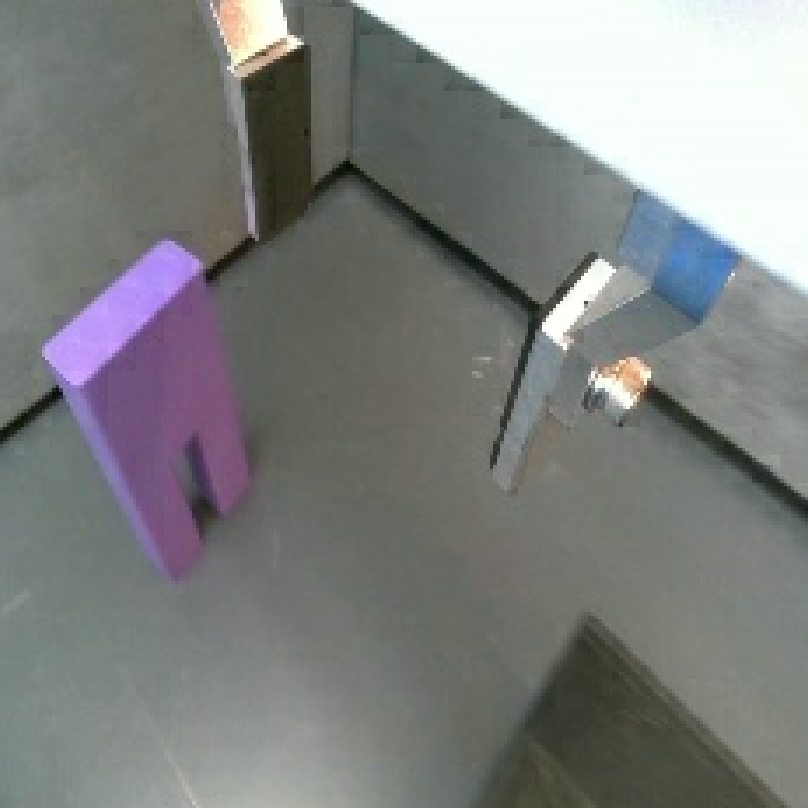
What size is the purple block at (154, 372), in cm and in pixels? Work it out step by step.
Real size ≈ 10.0 cm
Edges: (111, 288), (226, 512)
Size in the image = sqrt((226 - 111)^2 + (512 - 288)^2) = 252 px
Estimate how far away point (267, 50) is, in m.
0.124
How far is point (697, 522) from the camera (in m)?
0.249
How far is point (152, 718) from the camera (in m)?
0.216
